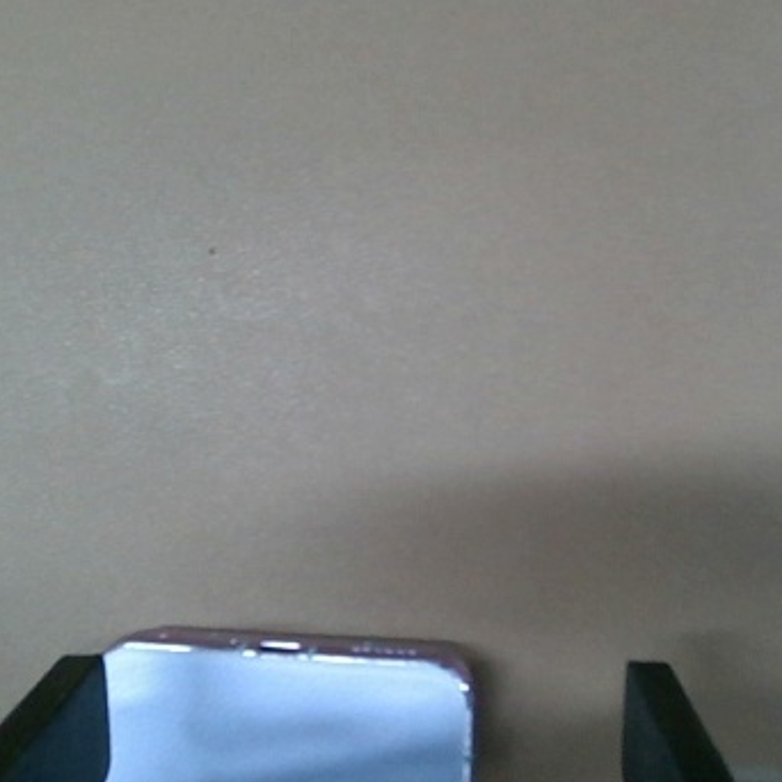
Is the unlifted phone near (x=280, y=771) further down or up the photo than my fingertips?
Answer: down
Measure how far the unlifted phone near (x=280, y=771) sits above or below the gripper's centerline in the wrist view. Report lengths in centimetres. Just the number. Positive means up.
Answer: -2
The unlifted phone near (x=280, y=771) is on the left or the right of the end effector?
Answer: left
